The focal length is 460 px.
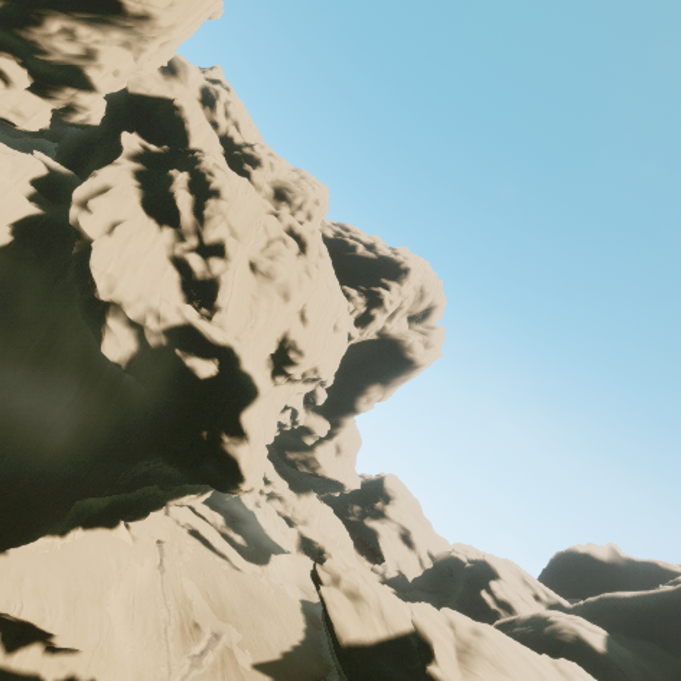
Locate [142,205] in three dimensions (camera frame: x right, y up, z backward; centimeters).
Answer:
(-1462, 999, -3257)

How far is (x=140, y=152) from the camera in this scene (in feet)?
125

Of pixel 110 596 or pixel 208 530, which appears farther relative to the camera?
pixel 208 530

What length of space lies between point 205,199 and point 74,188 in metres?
9.55

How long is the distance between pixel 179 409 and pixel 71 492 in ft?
25.1

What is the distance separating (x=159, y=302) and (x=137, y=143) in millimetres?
19837

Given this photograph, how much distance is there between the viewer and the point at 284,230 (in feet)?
141

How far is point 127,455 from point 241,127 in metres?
39.8

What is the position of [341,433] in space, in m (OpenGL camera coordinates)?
(-0.14, -15.53, -80.24)

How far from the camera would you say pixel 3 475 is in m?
24.0

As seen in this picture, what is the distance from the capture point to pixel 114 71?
33314 mm

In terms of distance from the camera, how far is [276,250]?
3922 cm

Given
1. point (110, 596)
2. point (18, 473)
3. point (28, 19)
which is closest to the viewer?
point (18, 473)

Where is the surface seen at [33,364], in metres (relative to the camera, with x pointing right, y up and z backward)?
(-17.07, -1.24, -24.95)

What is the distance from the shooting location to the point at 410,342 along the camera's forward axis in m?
68.9

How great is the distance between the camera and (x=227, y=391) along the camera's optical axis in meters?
27.8

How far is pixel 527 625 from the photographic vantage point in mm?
48347

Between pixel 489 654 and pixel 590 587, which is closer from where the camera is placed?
pixel 489 654

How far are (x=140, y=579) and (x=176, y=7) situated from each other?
4671 cm

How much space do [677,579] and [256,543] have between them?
5057cm

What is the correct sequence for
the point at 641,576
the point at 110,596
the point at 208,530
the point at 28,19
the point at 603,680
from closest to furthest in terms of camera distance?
the point at 28,19, the point at 110,596, the point at 603,680, the point at 208,530, the point at 641,576

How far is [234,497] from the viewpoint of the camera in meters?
63.2

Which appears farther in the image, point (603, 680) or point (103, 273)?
point (603, 680)
